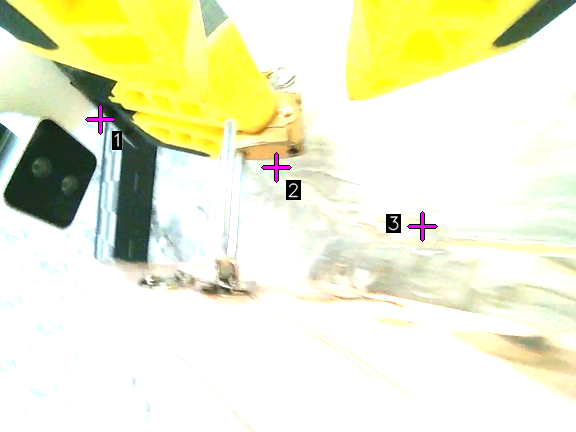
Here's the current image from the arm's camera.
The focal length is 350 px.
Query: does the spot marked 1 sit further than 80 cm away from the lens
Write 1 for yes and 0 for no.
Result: 0
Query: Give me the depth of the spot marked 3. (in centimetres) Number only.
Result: 11.9
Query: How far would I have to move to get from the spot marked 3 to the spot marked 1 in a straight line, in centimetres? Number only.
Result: 64.8
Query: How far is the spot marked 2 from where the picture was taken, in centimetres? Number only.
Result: 19.9
